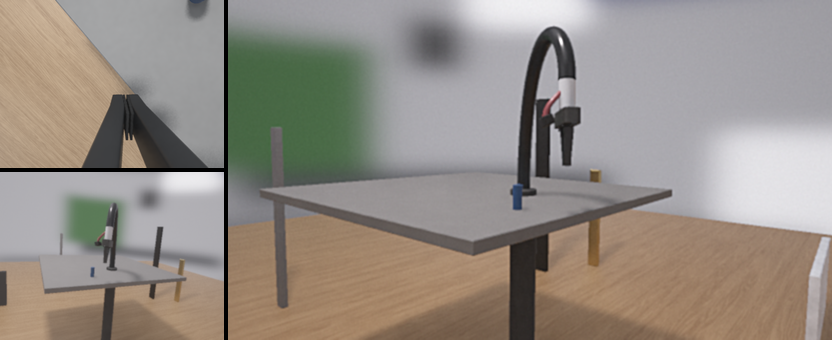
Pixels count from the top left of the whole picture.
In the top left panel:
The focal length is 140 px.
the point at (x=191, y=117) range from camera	23.2 cm
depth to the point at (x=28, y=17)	99.2 cm
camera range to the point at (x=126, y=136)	8.1 cm
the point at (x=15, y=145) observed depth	137.9 cm
